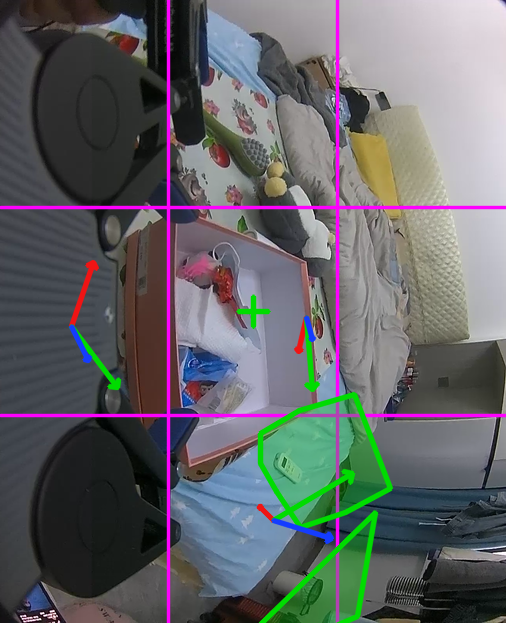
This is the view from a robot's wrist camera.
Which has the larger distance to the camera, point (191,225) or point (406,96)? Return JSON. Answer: {"result": "point (406,96)"}
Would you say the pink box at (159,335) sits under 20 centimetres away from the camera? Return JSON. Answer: {"result": false}
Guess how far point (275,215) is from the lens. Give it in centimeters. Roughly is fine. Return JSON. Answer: {"result_cm": 61}
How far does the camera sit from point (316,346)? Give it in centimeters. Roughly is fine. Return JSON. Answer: {"result_cm": 84}
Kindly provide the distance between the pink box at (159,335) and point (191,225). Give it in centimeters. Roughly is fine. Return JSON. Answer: {"result_cm": 15}
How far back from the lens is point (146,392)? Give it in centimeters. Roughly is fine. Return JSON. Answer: {"result_cm": 33}
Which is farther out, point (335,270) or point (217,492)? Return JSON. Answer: {"result": "point (335,270)"}
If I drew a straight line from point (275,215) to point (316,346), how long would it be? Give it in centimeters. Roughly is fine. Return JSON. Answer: {"result_cm": 41}
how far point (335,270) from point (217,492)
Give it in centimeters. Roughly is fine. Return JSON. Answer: {"result_cm": 69}
